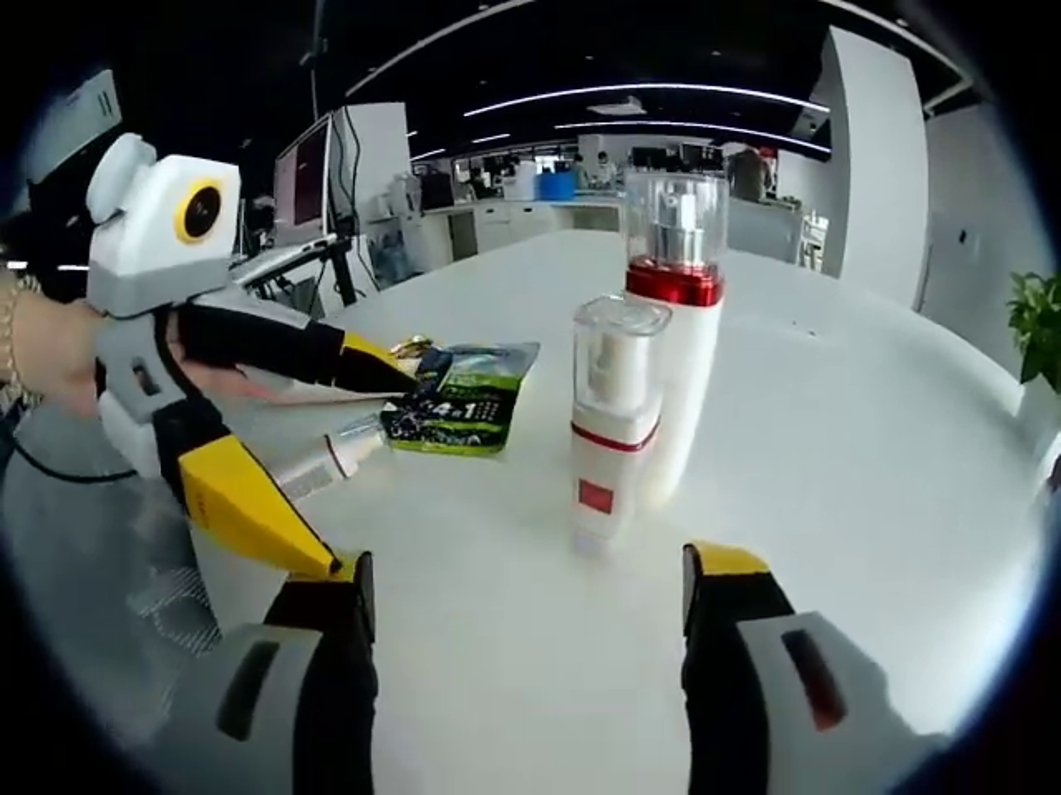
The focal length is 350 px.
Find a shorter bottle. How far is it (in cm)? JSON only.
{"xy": [617, 330], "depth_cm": 9.8}
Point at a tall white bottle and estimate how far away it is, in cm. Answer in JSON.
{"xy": [675, 211], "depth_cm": 10.5}
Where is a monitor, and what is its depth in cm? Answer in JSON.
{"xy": [300, 178], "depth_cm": 48.6}
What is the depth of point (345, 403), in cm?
29.3
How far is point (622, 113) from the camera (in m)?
3.817
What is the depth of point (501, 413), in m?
0.262
